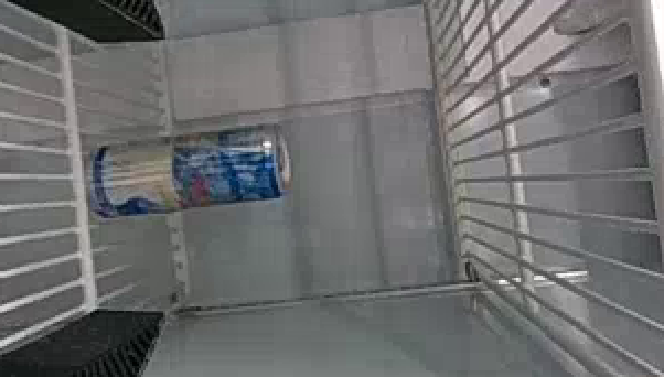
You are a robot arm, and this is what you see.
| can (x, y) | (193,173) |
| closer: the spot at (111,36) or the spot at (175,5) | the spot at (111,36) |
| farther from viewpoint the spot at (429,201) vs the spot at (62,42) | the spot at (429,201) |
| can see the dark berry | no |
